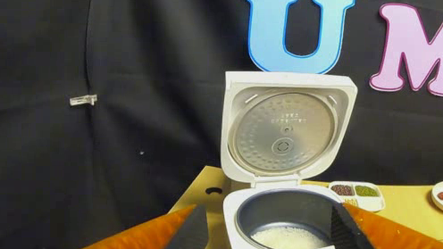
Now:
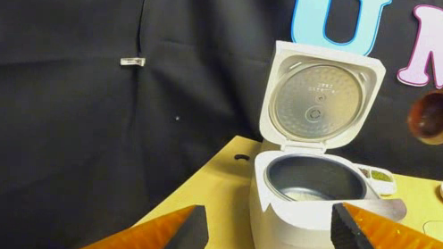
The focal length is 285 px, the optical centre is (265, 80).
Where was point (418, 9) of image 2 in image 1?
[384, 8]
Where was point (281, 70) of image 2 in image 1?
[237, 105]
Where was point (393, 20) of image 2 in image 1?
[358, 24]
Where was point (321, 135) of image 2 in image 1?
[294, 166]
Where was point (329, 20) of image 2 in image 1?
[288, 32]
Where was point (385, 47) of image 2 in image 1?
[353, 54]
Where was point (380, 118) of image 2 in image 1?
[357, 130]
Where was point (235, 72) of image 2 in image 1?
[194, 99]
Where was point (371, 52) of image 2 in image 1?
[339, 61]
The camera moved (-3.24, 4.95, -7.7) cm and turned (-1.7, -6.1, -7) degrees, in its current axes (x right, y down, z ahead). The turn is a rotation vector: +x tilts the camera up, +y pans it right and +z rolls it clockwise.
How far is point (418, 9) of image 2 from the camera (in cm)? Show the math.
Match in image 1: (384, 8)
Lens distortion: too large to triangulate
Depth ≈ 81.9 cm
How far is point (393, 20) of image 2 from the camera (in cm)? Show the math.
Match in image 1: (358, 24)
Lens distortion: too large to triangulate
Depth ≈ 85.1 cm
